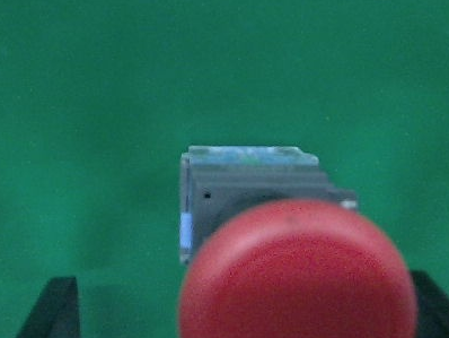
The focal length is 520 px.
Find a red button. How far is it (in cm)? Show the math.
Location: (299, 283)
Edge pixels: (184, 283), (412, 283)
Apparent size = 412 - 184 = 228 px
Real size ≈ 4.6 cm
Distance = focal length × real size / apparent size = 520 × 4.6 / 228 = 10.5 cm
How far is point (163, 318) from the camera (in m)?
0.156
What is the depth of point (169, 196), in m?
0.152
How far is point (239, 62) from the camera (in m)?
0.149
